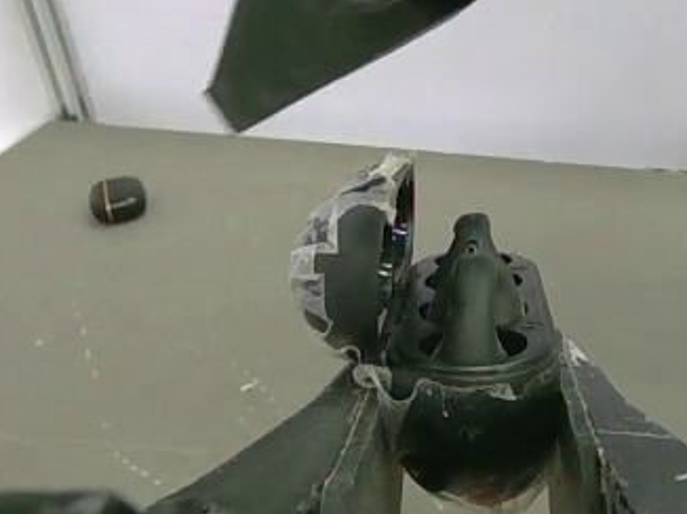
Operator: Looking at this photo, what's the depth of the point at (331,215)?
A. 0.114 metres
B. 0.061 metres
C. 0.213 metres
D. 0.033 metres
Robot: A
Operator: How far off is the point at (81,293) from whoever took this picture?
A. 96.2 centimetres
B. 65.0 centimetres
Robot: B
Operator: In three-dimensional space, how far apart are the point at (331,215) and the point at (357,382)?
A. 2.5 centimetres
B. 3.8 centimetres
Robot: A
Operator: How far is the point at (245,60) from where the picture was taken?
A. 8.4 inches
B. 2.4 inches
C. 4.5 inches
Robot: A
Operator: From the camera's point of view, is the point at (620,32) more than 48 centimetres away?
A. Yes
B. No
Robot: A
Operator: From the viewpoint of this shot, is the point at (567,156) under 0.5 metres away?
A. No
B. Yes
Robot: A
